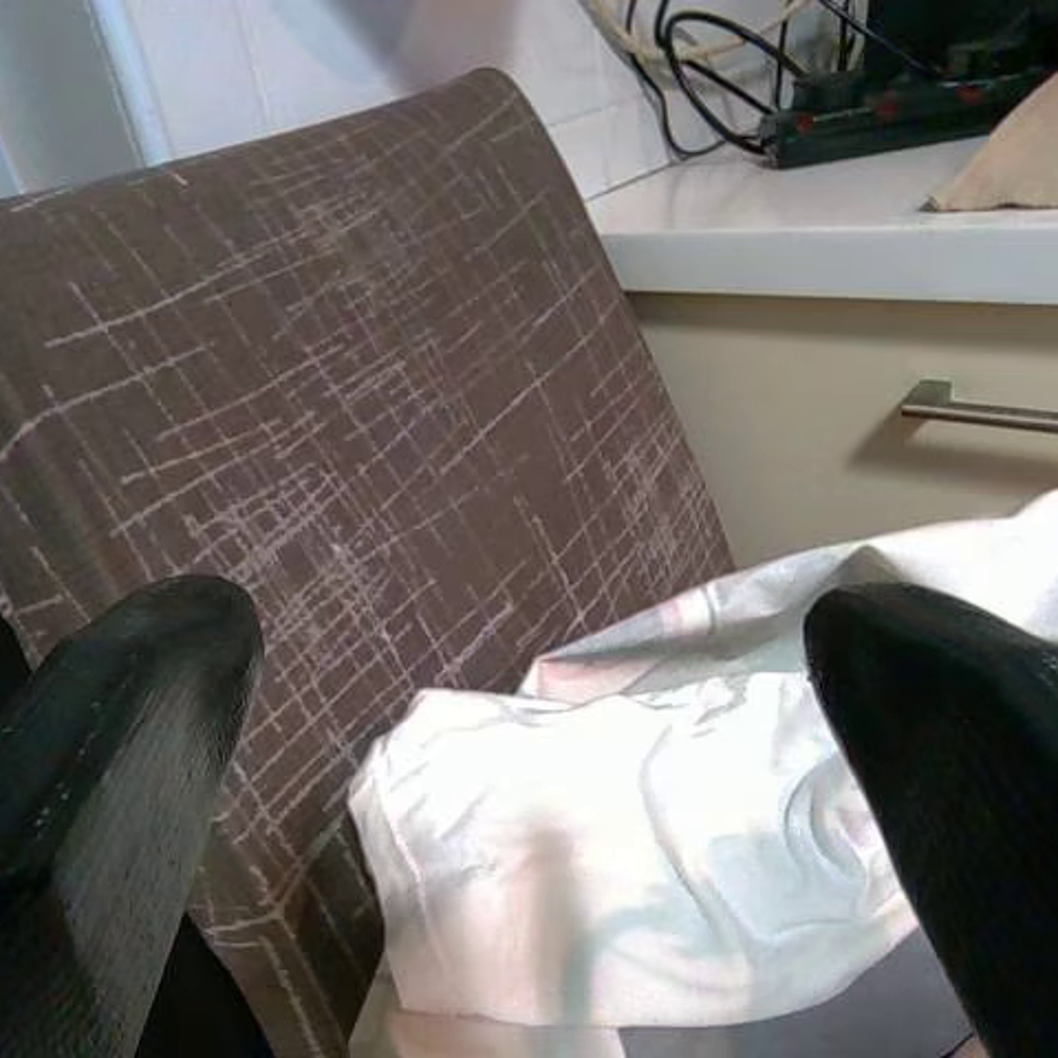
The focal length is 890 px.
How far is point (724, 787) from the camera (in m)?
0.330
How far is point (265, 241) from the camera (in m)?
0.371
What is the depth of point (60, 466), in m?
0.294
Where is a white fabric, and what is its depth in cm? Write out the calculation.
Pixel: (629, 843)
Edges: (734, 575), (838, 990)
Size in pixels = sqrt((838 - 734)^2 + (990 - 575)^2) = 428 px
True size ≈ 15.2 cm
Depth = focal length * true size / size in pixels = 890 * 15.2 / 428 = 31.6 cm
